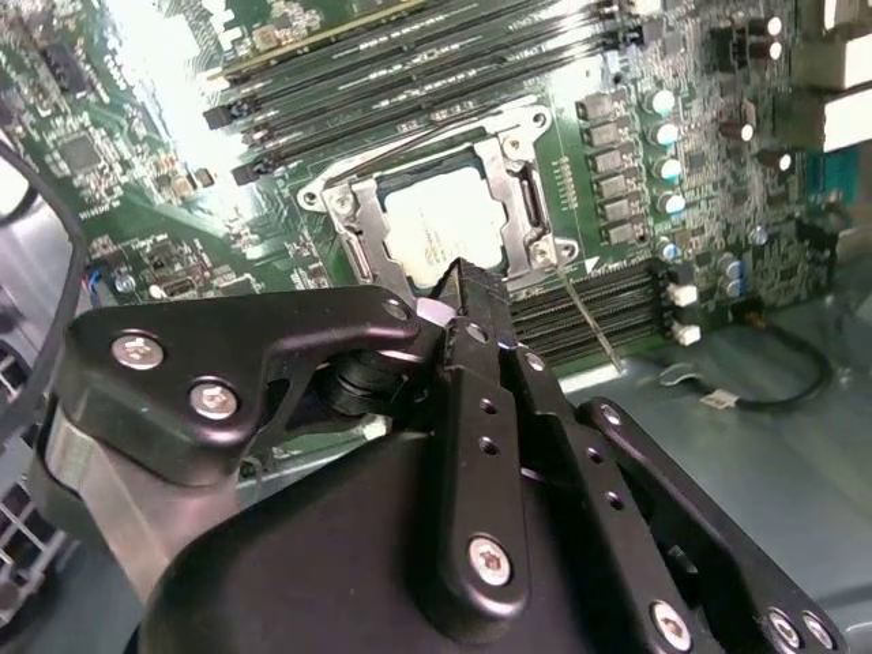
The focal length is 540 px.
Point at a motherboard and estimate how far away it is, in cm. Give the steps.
Location: (609, 153)
Endpoints: (56, 185), (852, 185)
Span in the image = 852 − 56 = 796 px
Physical span ≈ 32.0 cm
Depth = focal length × physical span ÷ span in the image = 540 × 32.0 ÷ 796 = 21.7 cm
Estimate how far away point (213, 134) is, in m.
0.204
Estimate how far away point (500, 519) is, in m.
0.071
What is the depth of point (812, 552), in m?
0.165
